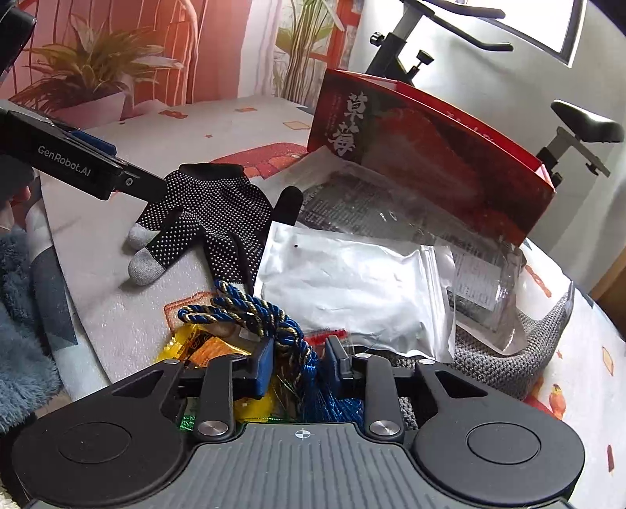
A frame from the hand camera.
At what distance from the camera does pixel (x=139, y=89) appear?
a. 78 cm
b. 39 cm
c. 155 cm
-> b. 39 cm
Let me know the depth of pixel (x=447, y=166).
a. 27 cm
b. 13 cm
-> a. 27 cm
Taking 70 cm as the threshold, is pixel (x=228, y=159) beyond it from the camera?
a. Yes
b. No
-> b. No
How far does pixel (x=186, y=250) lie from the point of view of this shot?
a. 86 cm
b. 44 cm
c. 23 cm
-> c. 23 cm
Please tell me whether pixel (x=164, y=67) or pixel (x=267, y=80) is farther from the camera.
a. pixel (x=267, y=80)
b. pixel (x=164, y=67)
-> a. pixel (x=267, y=80)
